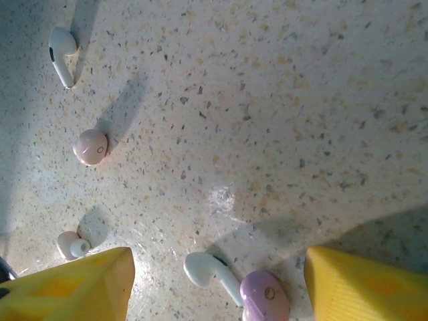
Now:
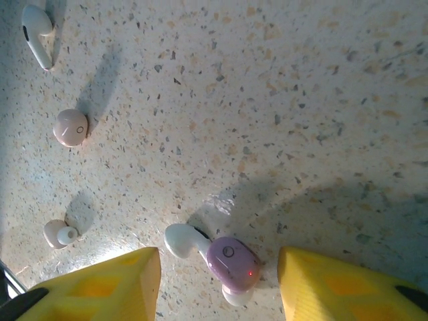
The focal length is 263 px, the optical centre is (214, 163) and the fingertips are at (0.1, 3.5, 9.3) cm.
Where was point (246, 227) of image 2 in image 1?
[264, 258]
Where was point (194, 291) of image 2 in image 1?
[208, 313]
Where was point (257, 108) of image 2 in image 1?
[283, 150]
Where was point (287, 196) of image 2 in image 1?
[308, 235]
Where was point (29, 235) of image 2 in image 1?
[38, 241]
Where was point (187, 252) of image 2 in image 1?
[207, 280]
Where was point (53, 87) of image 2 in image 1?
[73, 104]
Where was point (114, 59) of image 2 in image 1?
[139, 86]
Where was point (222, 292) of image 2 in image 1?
[241, 319]
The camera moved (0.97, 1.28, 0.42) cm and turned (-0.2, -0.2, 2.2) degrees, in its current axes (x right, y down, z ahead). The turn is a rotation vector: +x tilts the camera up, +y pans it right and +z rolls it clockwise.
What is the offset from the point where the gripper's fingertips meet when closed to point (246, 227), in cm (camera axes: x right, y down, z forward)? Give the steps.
In image 1: (264, 258)
Lens distortion: small
Without the rotation = (264, 258) rotated by (0.2, 0.2, -2.2) degrees = (268, 255)
Parallax in y = 255 - 227 = 28 px
Pixels from centre = 255 - 163 = 92 px
Depth = (focal length * move down - pixels from centre * move ahead) / parallax = (263 * 1.28 - 92 * 0.42) / 28 = (336.64 - 38.64) / 28 = 298 / 28 = 10.6 cm
Right of the camera = (x - centre x) * depth / focal length = (246 - 214) * 10.6 / 263 = 1.3 cm
Down from the camera = (y - centre y) * depth / focal length = (227 - 163) * 10.6 / 263 = 2.6 cm
Offset = (right, down, depth) - fingertips = (1.3, 2.6, 10.6) - (0.1, 3.5, 9.3) = (1.2, -0.9, 1.3) cm
Between the fingers? no
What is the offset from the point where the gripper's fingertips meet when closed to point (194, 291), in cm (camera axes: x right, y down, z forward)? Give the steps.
In image 1: (208, 313)
Lens distortion: small
Without the rotation = (208, 313) rotated by (0.2, 0.2, -2.2) degrees = (215, 312)
Parallax in x = 215 - 194 = 21 px
Pixels from centre = 215 - 214 = 1 px
Depth = (focal length * move right - pixels from centre * move ahead) / parallax = (263 * 0.97 - 1 * 0.42) / 21 = (255.11 - 0.42) / 21 = 254.69 / 21 = 12.1 cm
Right of the camera = (x - centre x) * depth / focal length = (194 - 214) * 12.1 / 263 = -0.9 cm
Down from the camera = (y - centre y) * depth / focal length = (291 - 163) * 12.1 / 263 = 5.9 cm
Offset = (right, down, depth) - fingertips = (-0.9, 5.9, 12.1) - (0.1, 3.5, 9.3) = (-1.0, 2.4, 2.8) cm
Between the fingers? no
